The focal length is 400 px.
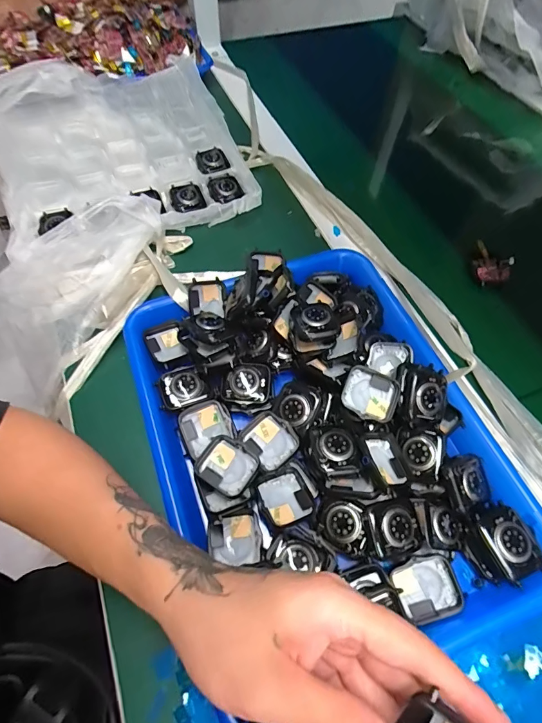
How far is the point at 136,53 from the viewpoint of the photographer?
1.900ft

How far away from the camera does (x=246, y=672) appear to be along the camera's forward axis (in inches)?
6.86

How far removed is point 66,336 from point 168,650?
0.271 meters

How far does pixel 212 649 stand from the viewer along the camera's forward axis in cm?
18.1

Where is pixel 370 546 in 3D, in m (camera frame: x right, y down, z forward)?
(0.068, 0.126, 0.272)

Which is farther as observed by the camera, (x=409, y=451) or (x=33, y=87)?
(x=33, y=87)

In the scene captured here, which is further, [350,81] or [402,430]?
[350,81]

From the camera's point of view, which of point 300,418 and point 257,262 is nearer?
point 300,418

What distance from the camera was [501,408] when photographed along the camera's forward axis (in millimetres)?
345

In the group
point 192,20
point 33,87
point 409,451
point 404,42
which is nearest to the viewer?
point 409,451

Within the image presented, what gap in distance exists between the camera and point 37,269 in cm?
39.8

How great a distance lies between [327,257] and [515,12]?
53.2 cm

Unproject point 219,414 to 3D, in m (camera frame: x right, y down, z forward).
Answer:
(-0.042, 0.043, 0.326)

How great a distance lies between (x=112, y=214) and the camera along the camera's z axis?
0.429 meters

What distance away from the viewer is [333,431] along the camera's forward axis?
30.6 cm

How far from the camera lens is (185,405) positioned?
330 millimetres

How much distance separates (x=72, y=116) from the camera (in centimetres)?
55.1

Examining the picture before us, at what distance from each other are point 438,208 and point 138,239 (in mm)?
832

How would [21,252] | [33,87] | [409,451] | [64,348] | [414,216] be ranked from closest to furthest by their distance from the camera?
[409,451] → [64,348] → [21,252] → [33,87] → [414,216]

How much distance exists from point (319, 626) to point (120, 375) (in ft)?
0.964

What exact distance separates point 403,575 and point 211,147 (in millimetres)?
514

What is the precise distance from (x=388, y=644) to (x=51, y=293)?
39.7cm

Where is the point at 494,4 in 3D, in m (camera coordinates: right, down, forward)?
(0.337, -0.539, 0.603)
